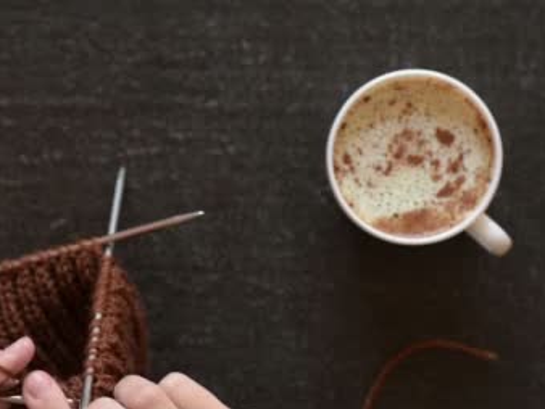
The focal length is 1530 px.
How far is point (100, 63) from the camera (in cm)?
78.8
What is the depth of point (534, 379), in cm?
78.7
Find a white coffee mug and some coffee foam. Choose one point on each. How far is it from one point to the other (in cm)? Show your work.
White coffee mug: pixel (476, 216), depth ≈ 73.6 cm
Coffee foam: pixel (413, 156), depth ≈ 75.6 cm
Offset across the image ≈ 4.0 cm
Depth offset = 75.6 − 73.6 = 2.0 cm
Total distance = √(offset across the image² + depth offset²) = √(4.0² + 2.0²) = 4.5 cm
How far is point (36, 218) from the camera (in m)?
0.793
